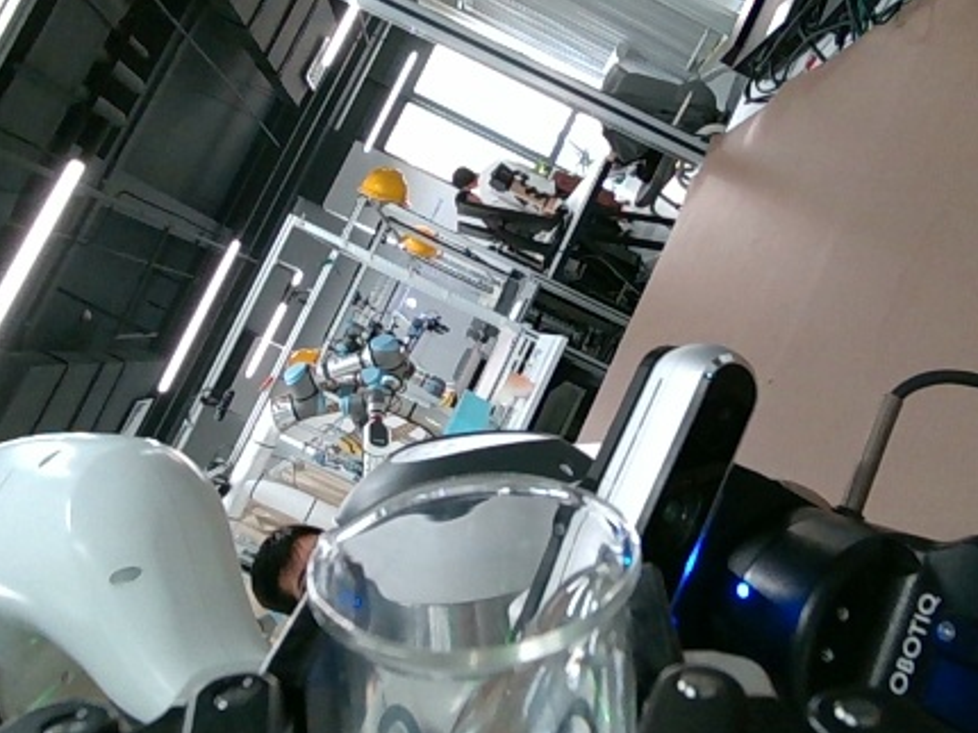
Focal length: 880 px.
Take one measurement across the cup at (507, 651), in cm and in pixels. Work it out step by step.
Actual span ≈ 4.3 cm
Edges: (342, 651), (628, 651)
Span in pixels = 628 - 342 = 286 px
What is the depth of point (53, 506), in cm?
46.1
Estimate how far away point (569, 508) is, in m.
0.161
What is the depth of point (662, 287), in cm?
134.8
